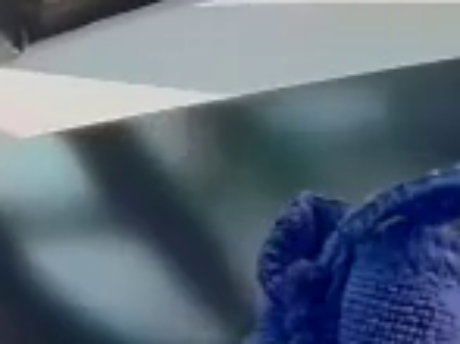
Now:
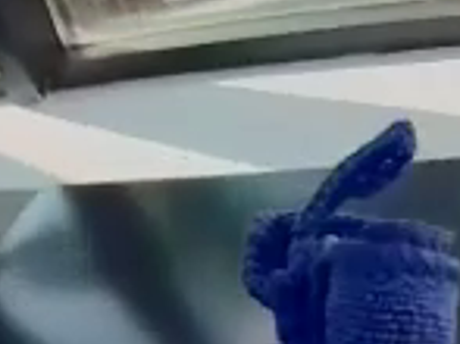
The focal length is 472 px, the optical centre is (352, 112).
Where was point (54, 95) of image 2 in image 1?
[33, 46]
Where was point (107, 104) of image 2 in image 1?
[89, 46]
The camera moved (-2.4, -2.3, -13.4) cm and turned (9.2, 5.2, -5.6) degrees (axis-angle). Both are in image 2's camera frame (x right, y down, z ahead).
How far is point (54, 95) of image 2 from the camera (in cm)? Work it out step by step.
In image 1: (33, 46)
Lens distortion: too large to triangulate
Depth ≈ 81.2 cm
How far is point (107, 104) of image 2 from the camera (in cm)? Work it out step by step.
In image 1: (89, 46)
Lens distortion: too large to triangulate
Depth ≈ 74.7 cm
